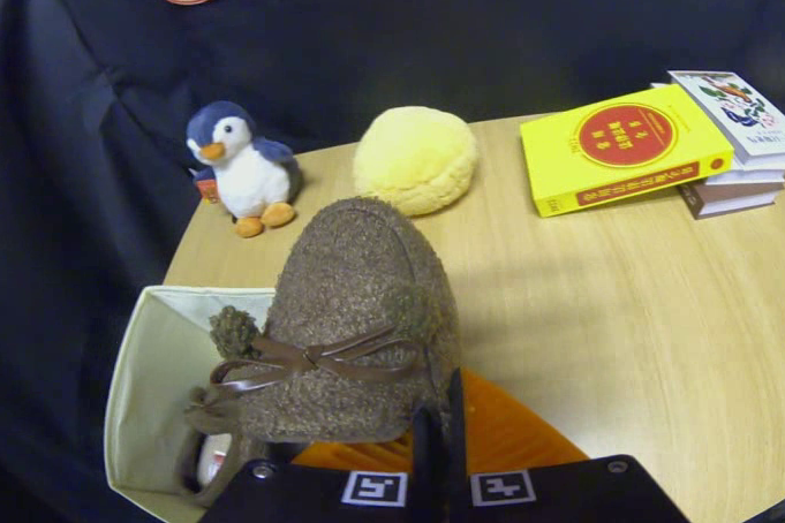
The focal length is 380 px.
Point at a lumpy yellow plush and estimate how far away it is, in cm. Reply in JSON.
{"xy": [417, 145], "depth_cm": 44.7}
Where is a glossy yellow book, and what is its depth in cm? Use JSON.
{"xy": [628, 145], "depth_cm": 43.7}
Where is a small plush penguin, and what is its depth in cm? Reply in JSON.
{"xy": [254, 166], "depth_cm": 50.3}
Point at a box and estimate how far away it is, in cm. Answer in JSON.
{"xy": [167, 362], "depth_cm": 27.8}
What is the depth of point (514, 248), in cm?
44.8
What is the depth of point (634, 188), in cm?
41.7
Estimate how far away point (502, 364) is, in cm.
35.3
